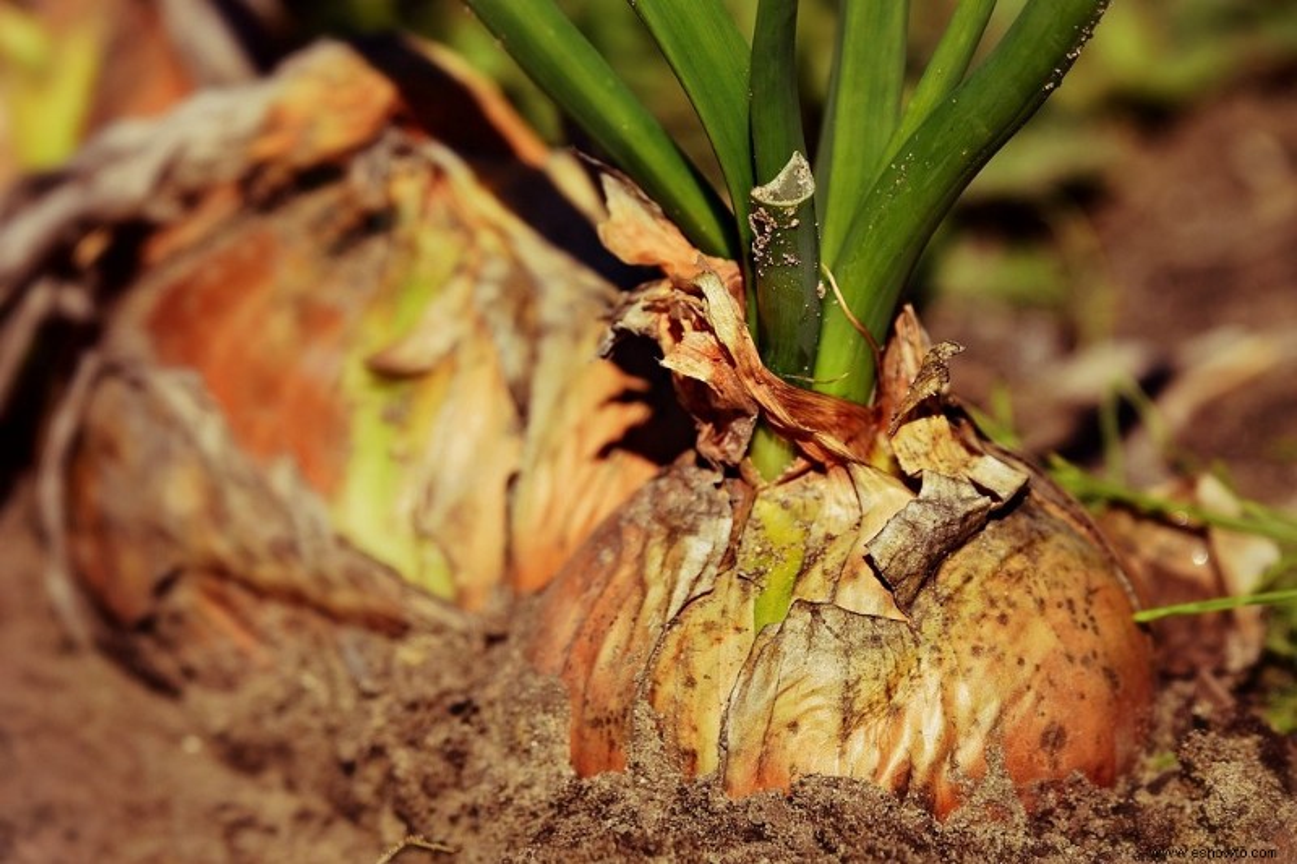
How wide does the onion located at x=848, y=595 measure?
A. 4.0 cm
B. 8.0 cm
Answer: B. 8.0 cm
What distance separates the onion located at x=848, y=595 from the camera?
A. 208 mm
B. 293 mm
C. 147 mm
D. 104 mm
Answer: B. 293 mm
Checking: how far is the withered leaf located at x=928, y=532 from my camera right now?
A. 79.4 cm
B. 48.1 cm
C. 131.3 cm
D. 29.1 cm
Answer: D. 29.1 cm
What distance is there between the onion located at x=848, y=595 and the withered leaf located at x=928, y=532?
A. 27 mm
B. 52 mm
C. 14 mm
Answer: C. 14 mm
